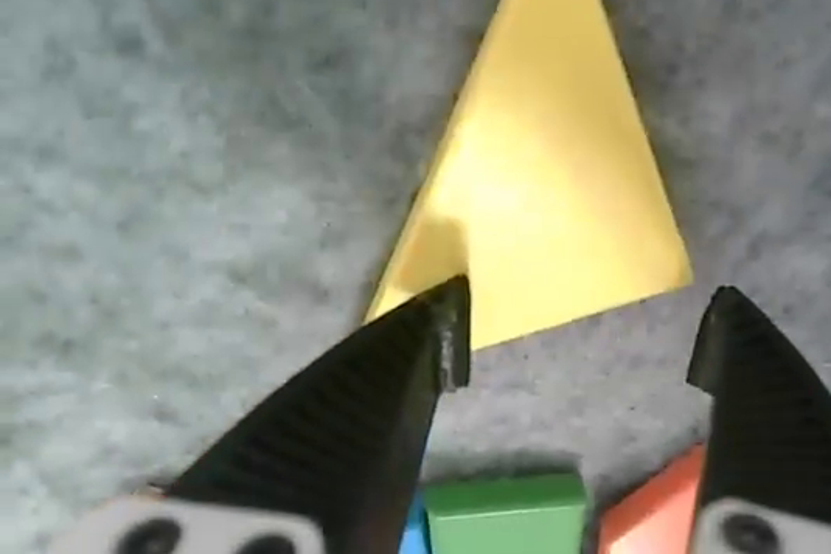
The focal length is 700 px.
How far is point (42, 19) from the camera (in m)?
0.10
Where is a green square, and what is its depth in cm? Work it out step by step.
Position in the image: (522, 517)
Opposite edges: (427, 515), (583, 515)
Apparent size = 583 - 427 = 156 px
Real size: about 3.4 cm
Depth = focal length * real size / apparent size = 700 * 3.4 / 156 = 15.3 cm
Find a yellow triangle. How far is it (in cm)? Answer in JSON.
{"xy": [539, 200], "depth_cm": 10.9}
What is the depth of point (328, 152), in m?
0.11
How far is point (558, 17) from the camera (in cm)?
9.3
